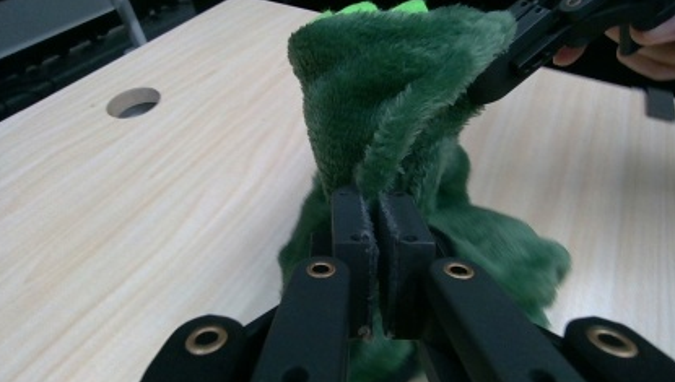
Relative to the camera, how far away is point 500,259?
0.621 ft

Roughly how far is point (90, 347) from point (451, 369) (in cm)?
21.1

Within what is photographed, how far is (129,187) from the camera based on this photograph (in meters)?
0.269

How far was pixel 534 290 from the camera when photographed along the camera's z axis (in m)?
0.190

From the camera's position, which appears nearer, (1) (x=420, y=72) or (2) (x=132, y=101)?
(1) (x=420, y=72)

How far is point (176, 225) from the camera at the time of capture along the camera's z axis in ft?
0.807

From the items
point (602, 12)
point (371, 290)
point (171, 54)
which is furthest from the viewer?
point (171, 54)

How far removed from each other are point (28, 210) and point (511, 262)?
32.9 centimetres

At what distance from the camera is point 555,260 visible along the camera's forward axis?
0.202m

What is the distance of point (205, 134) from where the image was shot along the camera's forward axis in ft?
1.011

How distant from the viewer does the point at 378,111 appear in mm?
99

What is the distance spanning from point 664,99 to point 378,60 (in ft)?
1.232

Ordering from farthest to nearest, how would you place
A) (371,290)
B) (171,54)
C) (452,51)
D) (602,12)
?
(171,54), (602,12), (452,51), (371,290)

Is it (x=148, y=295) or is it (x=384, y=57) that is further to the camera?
(x=148, y=295)

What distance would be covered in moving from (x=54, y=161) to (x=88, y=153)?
26mm

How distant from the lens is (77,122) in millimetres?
322

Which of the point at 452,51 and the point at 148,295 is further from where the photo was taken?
the point at 148,295

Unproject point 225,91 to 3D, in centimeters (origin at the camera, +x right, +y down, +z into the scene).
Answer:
(-11.1, -9.8, 34.8)

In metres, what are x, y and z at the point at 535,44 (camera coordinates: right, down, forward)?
(0.082, -0.060, 0.145)

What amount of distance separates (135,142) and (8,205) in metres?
0.098

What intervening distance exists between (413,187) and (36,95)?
193.3 centimetres

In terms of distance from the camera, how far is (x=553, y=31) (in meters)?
0.143

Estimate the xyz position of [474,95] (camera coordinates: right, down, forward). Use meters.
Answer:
(0.060, -0.042, 0.156)
